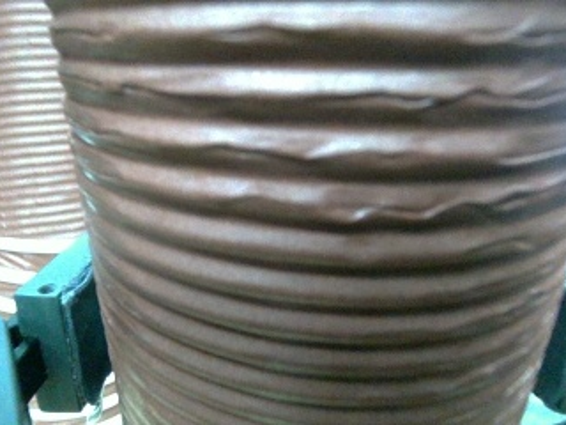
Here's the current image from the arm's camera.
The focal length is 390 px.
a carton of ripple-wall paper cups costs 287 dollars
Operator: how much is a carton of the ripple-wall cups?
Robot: 287 dollars
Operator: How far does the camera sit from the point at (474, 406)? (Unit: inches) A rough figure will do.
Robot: 2in
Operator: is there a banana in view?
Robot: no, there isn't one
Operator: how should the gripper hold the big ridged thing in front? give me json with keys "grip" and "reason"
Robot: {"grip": "gentle, even pressure from both sides", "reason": "the ridged surface looks like it could crease or crush if squeezed hard"}
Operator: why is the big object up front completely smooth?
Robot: it isn't smooth, it's covered in ridges
